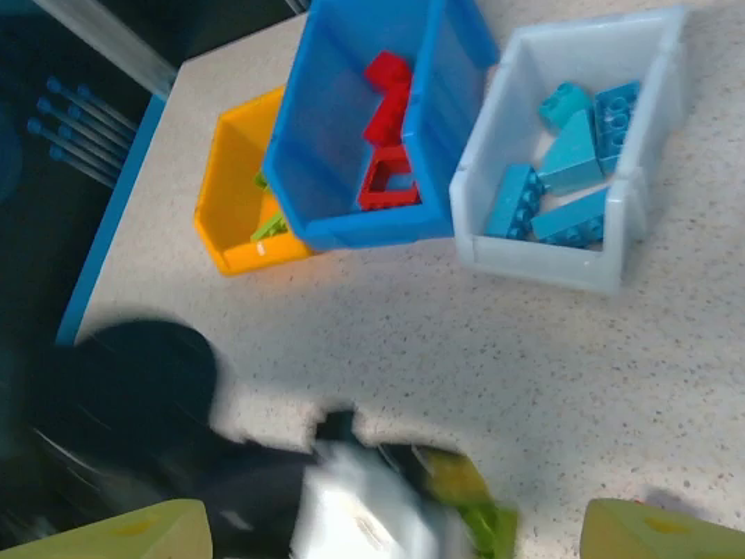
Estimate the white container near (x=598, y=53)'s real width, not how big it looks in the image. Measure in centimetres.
13.1 centimetres wide.
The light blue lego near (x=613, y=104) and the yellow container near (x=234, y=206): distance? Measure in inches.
Roughly 15.2 inches in a straight line.
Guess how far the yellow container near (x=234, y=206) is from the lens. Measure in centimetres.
Looks like 59.1 centimetres.
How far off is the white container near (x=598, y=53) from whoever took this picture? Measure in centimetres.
Around 38.8 centimetres.
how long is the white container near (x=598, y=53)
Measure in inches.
Roughly 7.3 inches at its longest.
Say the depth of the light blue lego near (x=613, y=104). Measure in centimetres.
40.2 centimetres, roughly.
